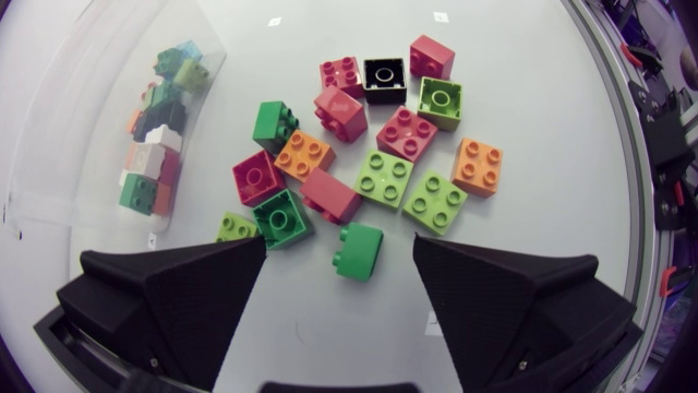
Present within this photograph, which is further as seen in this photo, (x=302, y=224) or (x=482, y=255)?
(x=302, y=224)

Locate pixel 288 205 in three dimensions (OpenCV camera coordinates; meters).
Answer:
(-0.036, 0.020, 0.174)

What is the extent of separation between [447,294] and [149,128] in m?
0.242

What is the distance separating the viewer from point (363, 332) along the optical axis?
0.149 metres

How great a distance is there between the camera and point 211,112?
23.3cm

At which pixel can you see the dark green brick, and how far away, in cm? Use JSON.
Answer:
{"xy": [360, 251], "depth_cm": 13.5}

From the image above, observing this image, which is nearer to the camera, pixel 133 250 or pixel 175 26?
pixel 175 26

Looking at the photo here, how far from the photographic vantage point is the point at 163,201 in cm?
19.6

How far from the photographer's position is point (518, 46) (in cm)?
18.1

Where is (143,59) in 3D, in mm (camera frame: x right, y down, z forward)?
(-164, -100, 141)

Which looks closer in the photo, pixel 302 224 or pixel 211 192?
pixel 302 224

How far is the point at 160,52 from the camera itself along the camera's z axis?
0.520ft

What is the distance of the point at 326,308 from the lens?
0.159 meters

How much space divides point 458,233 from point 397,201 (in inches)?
2.04

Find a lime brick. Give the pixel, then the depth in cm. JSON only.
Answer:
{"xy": [236, 227], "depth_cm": 16.9}

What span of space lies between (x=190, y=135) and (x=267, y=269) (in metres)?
0.164

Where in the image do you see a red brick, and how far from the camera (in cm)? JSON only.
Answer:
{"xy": [331, 197], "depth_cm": 14.8}

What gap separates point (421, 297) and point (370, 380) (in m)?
0.076

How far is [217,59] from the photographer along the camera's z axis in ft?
0.794

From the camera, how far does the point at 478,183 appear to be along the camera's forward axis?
0.466 feet
